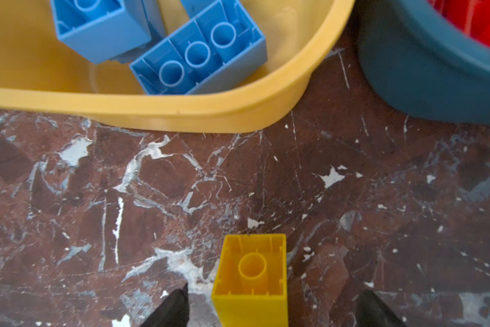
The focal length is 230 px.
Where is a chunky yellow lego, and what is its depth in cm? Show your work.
Pixel: (249, 293)
Edges: (213, 284), (286, 283)
Span in pixels = sqrt((286 - 213)**2 + (284 - 283)**2) = 73 px
Actual span ~ 3.2 cm
Depth = focal length * actual span / span in pixels = 230 * 3.2 / 73 = 10.1 cm
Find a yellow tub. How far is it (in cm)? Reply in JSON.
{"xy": [13, 68], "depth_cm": 10.5}
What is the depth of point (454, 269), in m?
0.118
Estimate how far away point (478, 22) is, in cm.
8.9
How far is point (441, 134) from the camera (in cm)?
12.7
